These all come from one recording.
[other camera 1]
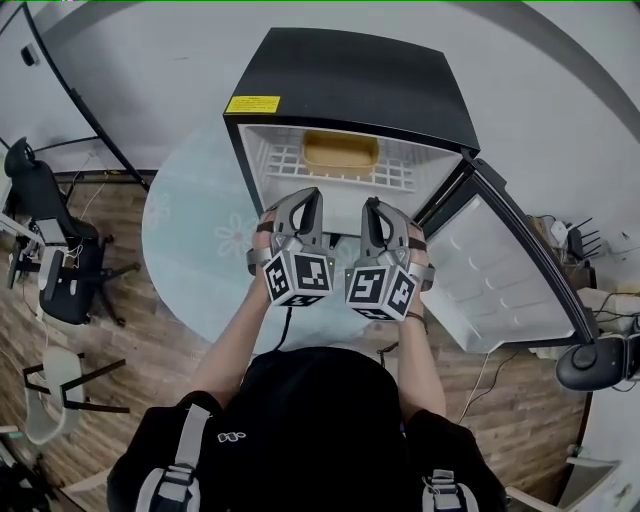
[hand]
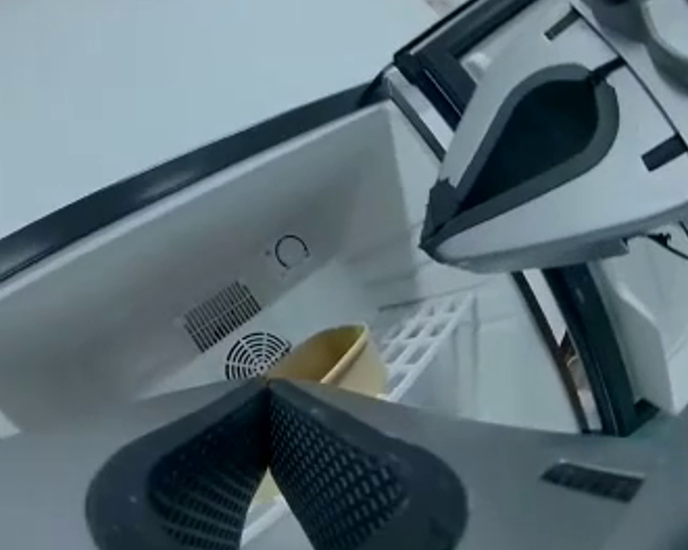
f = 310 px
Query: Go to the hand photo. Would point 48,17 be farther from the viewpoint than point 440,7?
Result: No
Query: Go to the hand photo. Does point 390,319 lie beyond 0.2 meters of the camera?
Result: Yes
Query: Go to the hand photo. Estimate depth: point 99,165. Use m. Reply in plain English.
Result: The depth of point 99,165 is 0.548 meters.
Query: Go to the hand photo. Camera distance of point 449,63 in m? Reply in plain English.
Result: Along the camera's viewing axis, point 449,63 is 0.226 meters out.
